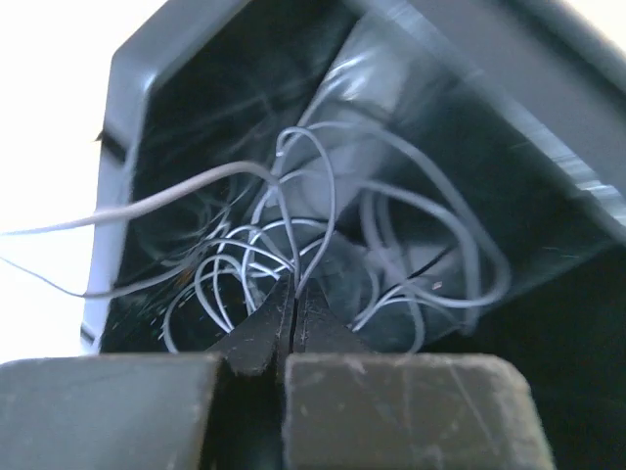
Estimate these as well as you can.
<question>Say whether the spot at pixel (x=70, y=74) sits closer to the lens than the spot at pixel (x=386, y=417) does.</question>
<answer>no</answer>
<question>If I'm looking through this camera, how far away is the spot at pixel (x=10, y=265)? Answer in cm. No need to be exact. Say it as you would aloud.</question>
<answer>twenty-nine centimetres</answer>
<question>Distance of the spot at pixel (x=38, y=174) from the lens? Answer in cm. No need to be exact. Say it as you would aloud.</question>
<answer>twenty-four centimetres</answer>
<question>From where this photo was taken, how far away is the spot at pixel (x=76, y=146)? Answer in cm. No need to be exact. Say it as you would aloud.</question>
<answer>twenty-one centimetres</answer>
